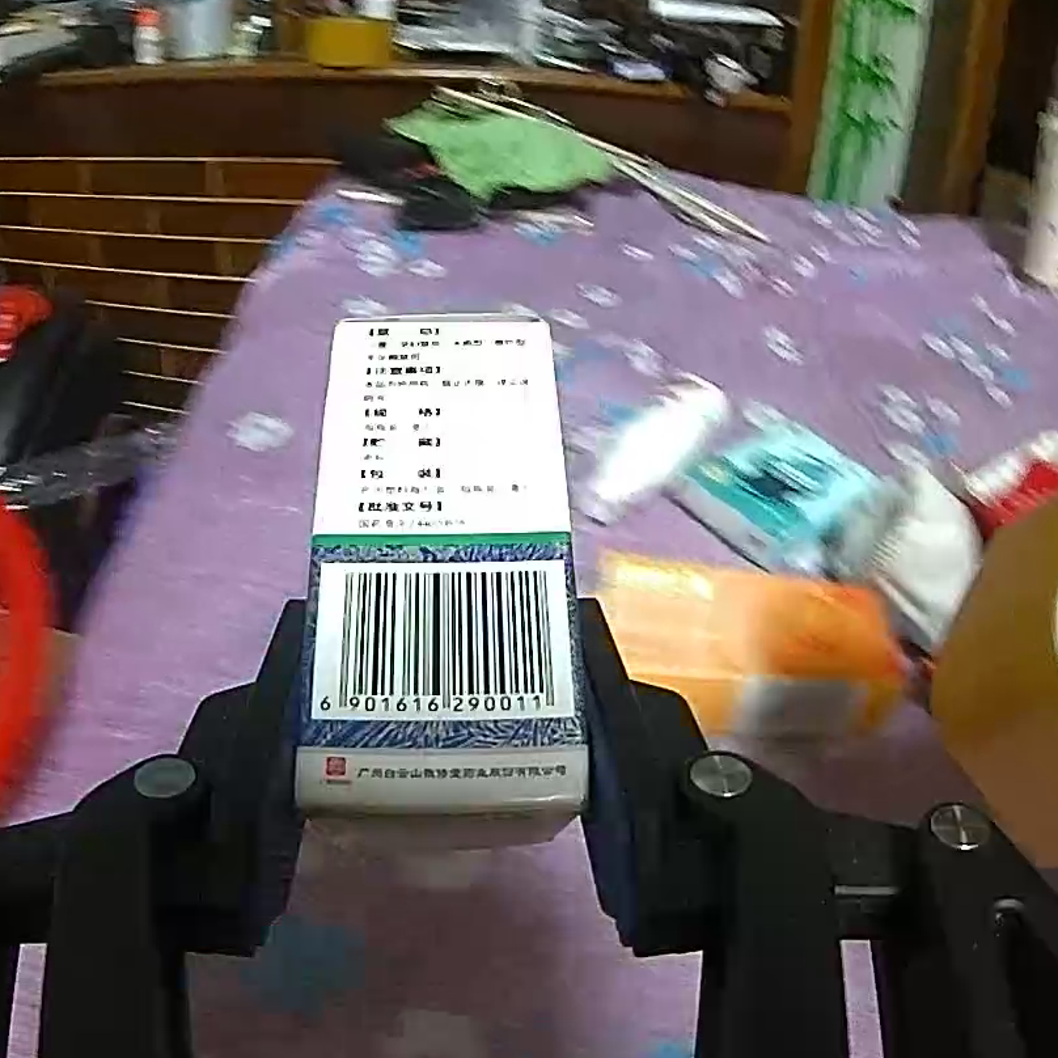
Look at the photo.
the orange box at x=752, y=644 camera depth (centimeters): 22.0
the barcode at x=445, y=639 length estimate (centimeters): 3.0
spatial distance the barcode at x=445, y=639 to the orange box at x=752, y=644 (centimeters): 16.1
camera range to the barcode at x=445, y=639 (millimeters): 94
